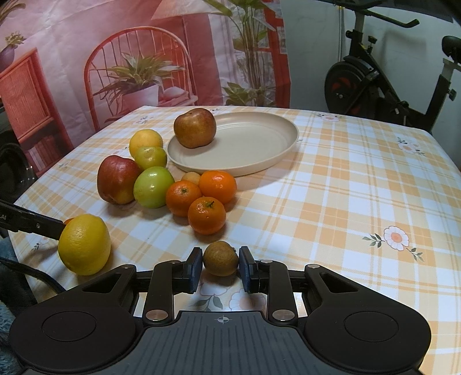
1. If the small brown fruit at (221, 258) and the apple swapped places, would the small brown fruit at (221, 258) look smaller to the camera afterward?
Yes.
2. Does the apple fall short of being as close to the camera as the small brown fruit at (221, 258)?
Yes.
